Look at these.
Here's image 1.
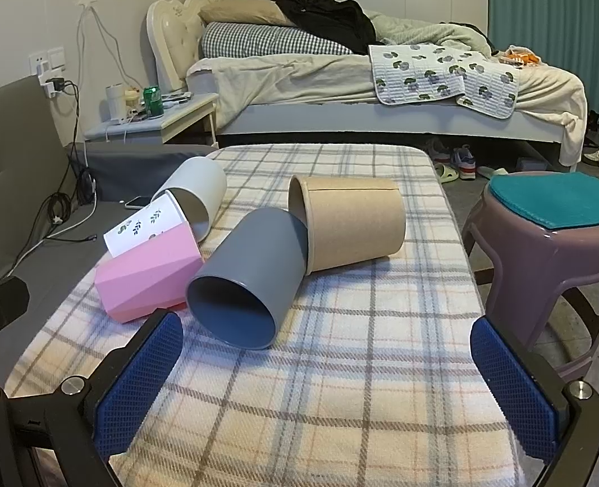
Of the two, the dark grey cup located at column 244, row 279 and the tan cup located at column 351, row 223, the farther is the tan cup.
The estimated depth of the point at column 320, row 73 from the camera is fifty-four inches.
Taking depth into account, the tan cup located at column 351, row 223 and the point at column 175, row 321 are seven inches apart.
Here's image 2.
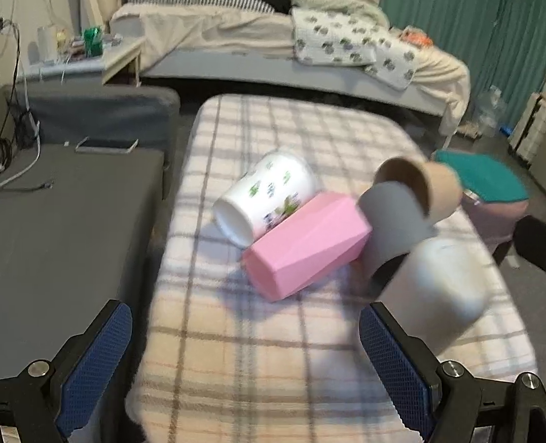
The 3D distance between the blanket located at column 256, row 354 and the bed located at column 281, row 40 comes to fifty-seven inches.
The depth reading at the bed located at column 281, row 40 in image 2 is fifty-one inches.
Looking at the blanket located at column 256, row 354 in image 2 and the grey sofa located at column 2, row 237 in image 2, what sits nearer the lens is the blanket.
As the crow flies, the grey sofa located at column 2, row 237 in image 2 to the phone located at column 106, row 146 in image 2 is sixteen inches.
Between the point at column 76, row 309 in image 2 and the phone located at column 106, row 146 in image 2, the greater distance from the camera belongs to the phone located at column 106, row 146 in image 2.
